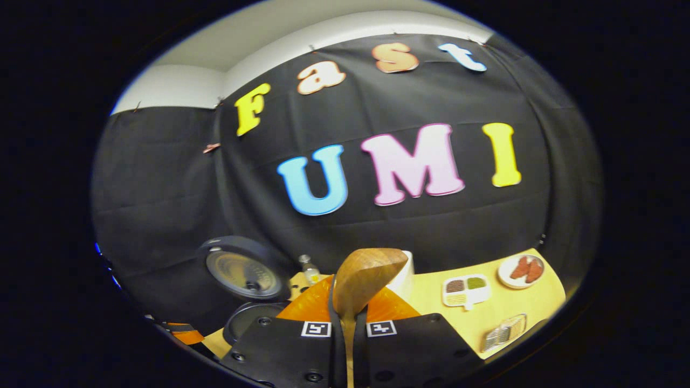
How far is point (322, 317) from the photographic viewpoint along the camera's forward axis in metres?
0.074

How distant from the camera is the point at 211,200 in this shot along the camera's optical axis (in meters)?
0.796

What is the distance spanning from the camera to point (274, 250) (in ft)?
2.777

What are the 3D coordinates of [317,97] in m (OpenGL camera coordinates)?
(-0.132, 0.526, -0.660)

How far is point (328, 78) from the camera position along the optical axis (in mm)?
626

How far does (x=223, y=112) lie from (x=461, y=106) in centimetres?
127.9

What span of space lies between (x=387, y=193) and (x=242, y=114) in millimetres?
900

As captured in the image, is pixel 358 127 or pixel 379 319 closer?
pixel 379 319

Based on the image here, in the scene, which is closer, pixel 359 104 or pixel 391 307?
pixel 391 307

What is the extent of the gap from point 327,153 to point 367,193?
254 millimetres

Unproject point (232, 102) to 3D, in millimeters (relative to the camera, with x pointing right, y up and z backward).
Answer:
(-709, 670, -726)

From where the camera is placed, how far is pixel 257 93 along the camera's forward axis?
27.57 inches

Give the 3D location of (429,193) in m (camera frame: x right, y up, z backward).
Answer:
(0.316, 0.018, -0.605)

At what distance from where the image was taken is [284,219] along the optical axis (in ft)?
2.619

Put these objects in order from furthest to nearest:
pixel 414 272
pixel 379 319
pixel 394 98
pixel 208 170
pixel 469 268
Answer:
pixel 208 170 → pixel 414 272 → pixel 394 98 → pixel 469 268 → pixel 379 319

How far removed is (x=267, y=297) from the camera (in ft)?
1.177

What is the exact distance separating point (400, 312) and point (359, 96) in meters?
0.781

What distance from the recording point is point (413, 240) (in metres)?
0.651

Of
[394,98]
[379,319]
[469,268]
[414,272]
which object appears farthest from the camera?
[414,272]

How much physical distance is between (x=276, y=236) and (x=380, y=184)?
0.586 metres

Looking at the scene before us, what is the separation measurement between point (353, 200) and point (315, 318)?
2.073 feet

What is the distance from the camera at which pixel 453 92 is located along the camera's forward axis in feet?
1.613

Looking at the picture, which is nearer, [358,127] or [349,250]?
[358,127]
